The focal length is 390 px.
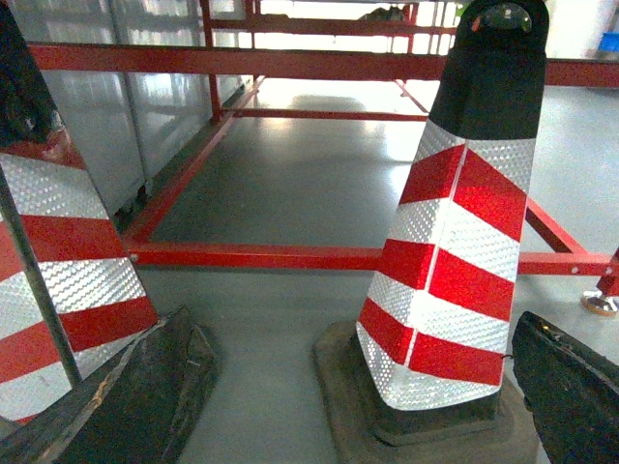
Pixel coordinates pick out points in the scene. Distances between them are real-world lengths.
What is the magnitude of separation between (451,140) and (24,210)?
0.496 m

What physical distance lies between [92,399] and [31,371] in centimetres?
50.2

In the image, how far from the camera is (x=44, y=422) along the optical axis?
6.3 cm

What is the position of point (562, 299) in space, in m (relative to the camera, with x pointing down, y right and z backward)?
(0.147, 0.621, -0.996)

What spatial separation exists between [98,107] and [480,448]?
45.62 inches

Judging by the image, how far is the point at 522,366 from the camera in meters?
0.096

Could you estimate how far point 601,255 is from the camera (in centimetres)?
91.6

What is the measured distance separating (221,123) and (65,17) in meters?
0.992

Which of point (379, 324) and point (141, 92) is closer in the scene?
point (379, 324)

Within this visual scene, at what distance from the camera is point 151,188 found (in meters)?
1.405

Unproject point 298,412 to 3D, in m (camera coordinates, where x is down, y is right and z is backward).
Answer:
(0.311, -0.038, -0.710)

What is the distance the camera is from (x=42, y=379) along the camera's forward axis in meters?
0.463

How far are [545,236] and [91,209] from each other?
1054 millimetres

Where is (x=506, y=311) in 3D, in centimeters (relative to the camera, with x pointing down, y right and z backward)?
(9.8, 26.2, -54.7)

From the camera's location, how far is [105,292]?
0.545m

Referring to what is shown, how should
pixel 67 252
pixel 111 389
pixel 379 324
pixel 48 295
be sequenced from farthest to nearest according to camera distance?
pixel 379 324 > pixel 67 252 > pixel 48 295 > pixel 111 389

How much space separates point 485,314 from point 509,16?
1.211ft

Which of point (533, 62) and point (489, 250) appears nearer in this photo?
point (533, 62)

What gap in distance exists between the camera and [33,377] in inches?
17.92

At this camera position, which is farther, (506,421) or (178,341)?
(506,421)

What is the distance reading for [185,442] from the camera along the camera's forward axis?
644mm

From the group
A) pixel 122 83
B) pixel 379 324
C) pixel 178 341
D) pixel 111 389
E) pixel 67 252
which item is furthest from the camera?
pixel 122 83

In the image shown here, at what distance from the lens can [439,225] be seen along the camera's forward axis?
488 millimetres
